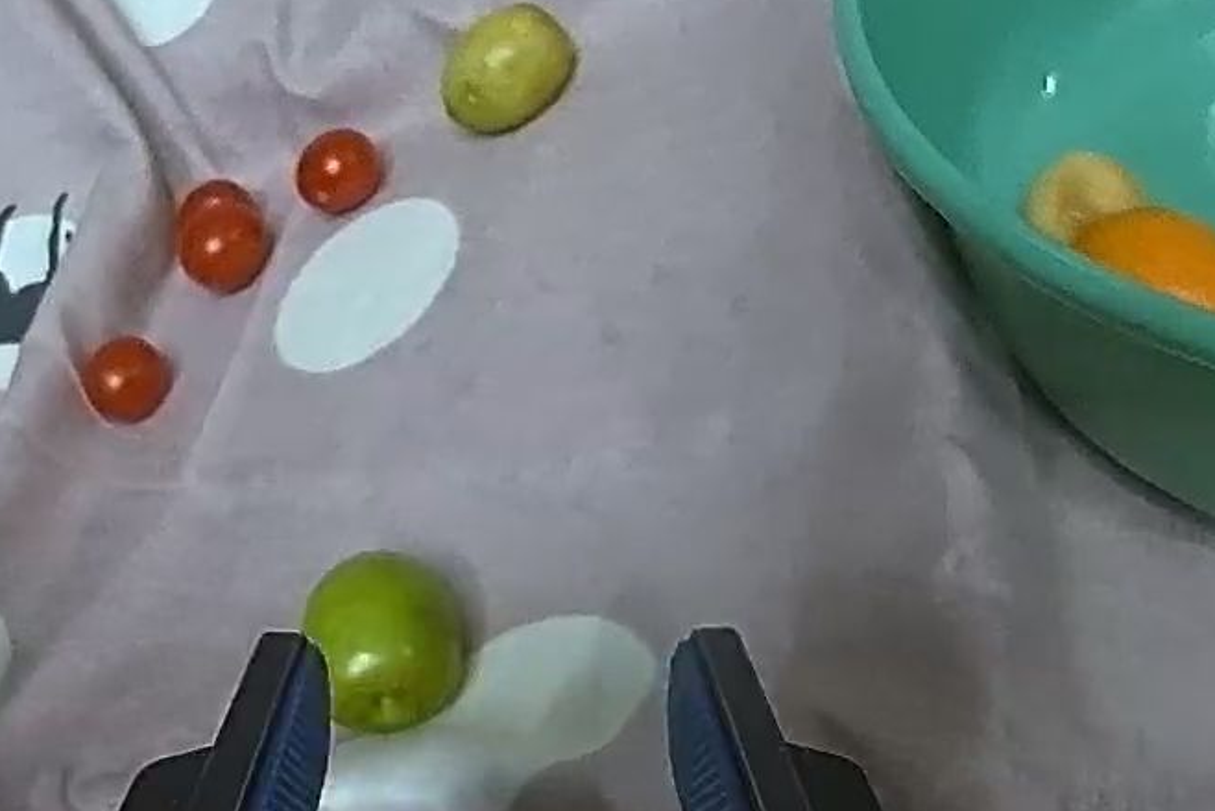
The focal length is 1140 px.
Width of the green fruit at <508, 63> please. Answer in metres.
Answer:
0.045 m
The green fruit at <508, 63> or the orange fruit at <1175, 255>: which one is farther away from the camera?
Answer:
the green fruit
